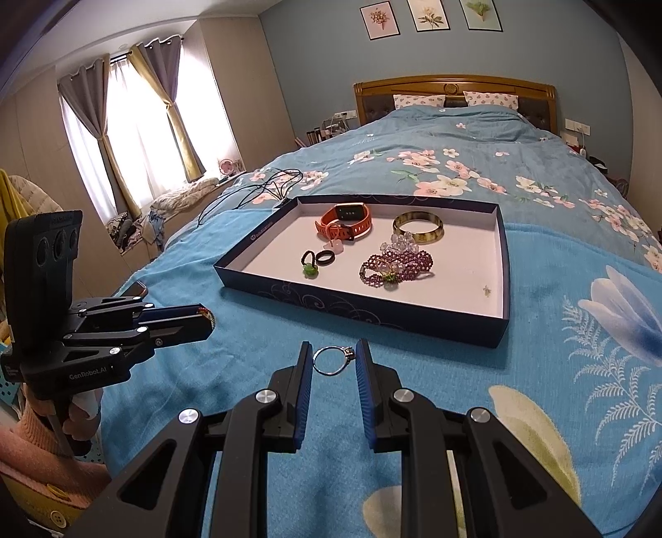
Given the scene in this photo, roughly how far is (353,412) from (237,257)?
0.23 m

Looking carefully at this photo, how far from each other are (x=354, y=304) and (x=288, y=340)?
0.07 metres

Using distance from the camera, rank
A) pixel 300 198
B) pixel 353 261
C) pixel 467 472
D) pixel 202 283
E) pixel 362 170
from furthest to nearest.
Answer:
pixel 362 170, pixel 300 198, pixel 202 283, pixel 353 261, pixel 467 472

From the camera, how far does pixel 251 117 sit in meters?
2.11

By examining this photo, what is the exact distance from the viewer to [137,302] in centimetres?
16.9

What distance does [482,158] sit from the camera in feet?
2.37

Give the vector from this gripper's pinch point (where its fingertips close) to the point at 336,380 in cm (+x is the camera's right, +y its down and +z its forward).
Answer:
(0.2, 3.0, 4.3)

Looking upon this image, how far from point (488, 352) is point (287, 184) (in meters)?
0.93

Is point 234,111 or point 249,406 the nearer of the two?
point 249,406

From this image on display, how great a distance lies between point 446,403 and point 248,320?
190 millimetres

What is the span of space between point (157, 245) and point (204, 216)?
123.9 centimetres

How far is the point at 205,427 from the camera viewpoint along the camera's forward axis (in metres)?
0.07

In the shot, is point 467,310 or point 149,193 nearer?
point 467,310

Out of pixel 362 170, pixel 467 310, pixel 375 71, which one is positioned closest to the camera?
pixel 467 310

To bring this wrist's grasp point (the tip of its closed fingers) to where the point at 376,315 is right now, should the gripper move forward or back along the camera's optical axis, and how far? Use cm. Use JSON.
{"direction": "forward", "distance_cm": 6.3}

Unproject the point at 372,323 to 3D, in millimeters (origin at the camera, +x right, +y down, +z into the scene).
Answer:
(32, 30, 203)

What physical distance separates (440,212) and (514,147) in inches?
40.92

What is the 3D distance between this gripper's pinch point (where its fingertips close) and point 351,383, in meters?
0.05

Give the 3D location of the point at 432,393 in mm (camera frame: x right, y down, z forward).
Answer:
(65, 69, 146)

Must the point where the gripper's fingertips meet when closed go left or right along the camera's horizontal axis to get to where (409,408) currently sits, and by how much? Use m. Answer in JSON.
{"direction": "right", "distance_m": 0.024}

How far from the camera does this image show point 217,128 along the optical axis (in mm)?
2043

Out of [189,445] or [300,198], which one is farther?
[300,198]

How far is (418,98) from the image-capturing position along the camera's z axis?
1521 mm

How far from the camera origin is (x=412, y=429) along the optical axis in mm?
63

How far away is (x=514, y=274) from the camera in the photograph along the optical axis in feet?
0.66

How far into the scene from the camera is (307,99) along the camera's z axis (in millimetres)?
2213

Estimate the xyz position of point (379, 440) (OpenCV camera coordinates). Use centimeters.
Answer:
(1.4, 4.7, 6.6)
